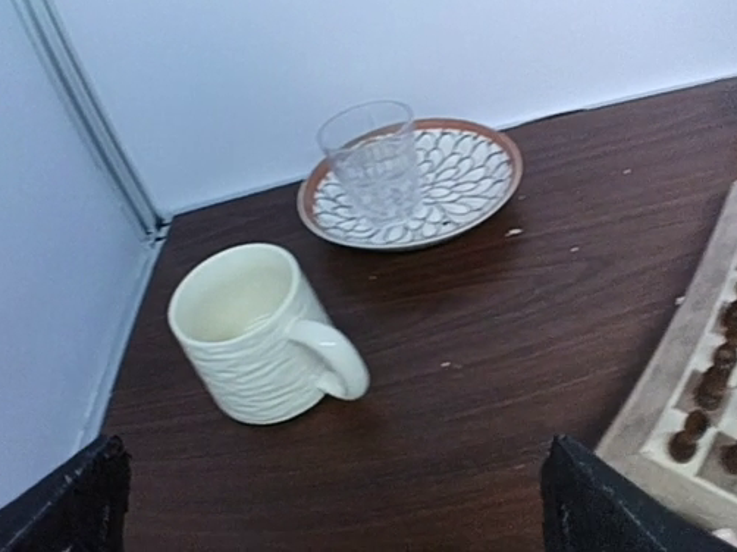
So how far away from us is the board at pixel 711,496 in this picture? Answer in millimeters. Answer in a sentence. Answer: The board at pixel 711,496 sits about 165 millimeters away.
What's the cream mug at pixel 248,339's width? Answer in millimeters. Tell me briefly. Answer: Somewhere near 91 millimeters.
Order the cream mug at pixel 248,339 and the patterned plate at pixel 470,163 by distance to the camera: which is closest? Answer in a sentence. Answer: The cream mug is closest.
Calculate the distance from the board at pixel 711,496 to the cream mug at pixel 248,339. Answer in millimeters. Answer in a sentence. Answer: I get 266 millimeters.
